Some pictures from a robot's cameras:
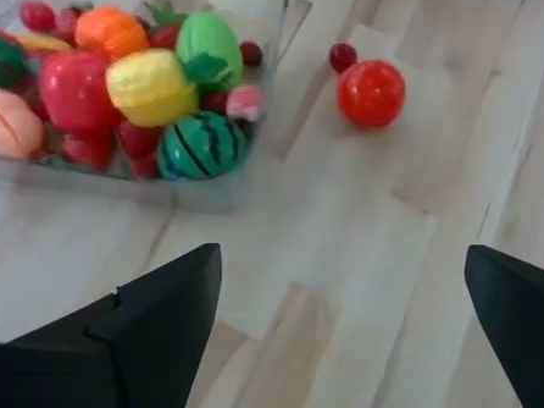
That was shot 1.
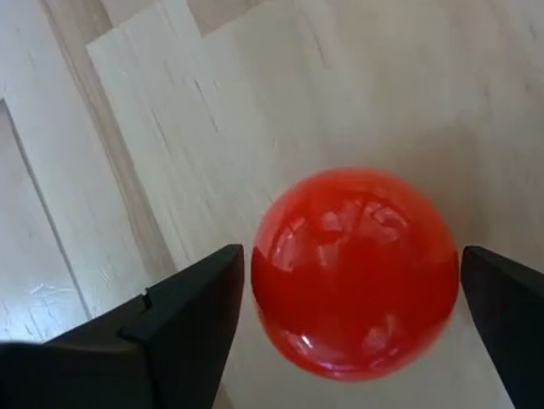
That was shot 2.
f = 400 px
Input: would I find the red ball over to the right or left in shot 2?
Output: right
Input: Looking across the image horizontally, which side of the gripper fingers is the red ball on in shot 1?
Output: right
